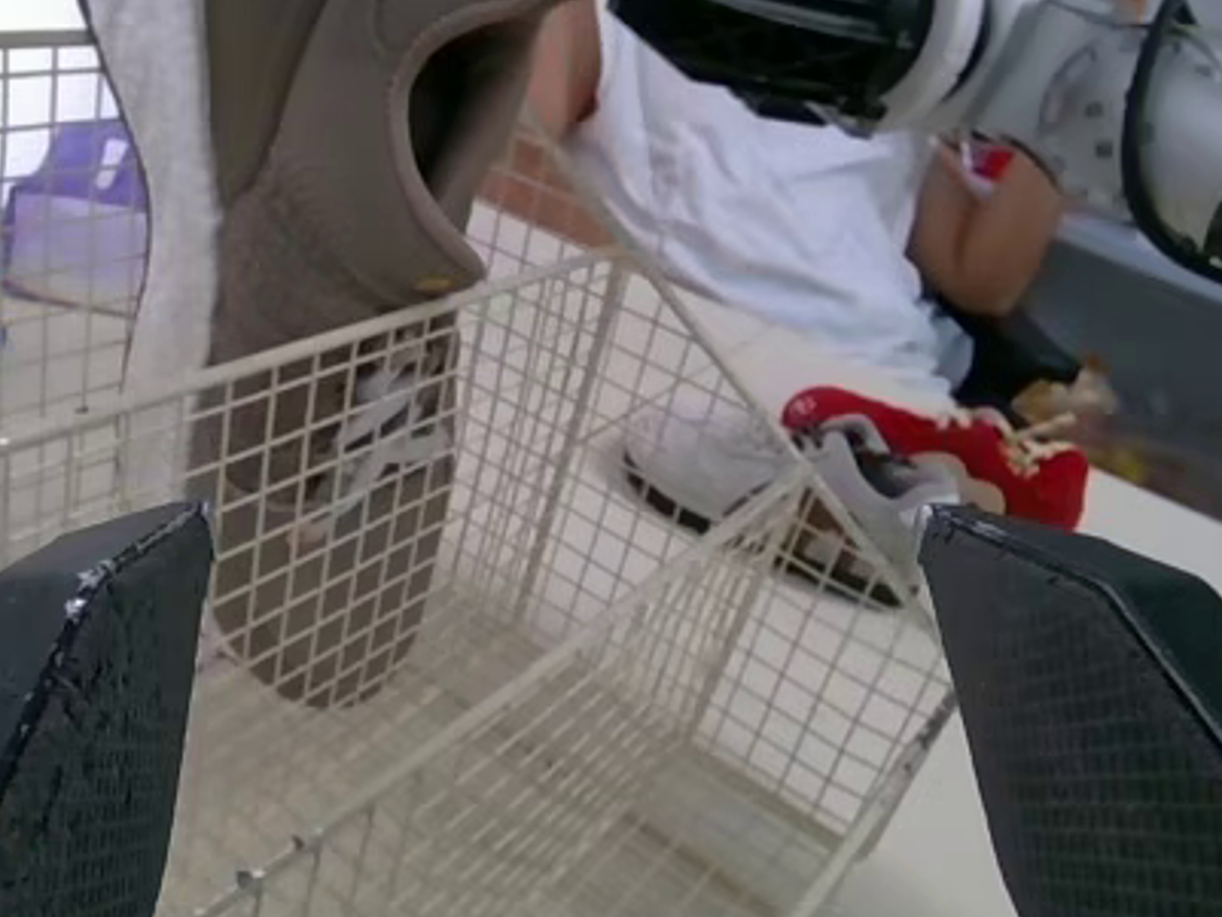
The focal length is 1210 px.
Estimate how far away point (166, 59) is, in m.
0.29
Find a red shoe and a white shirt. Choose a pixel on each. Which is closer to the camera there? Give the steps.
Red shoe: pixel (1040, 479), depth ≈ 60.6 cm
White shirt: pixel (769, 217), depth ≈ 104.7 cm
Comparison: 60.6 < 104.7
Closer: red shoe
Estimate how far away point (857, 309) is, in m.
1.05
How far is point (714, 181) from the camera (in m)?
1.05
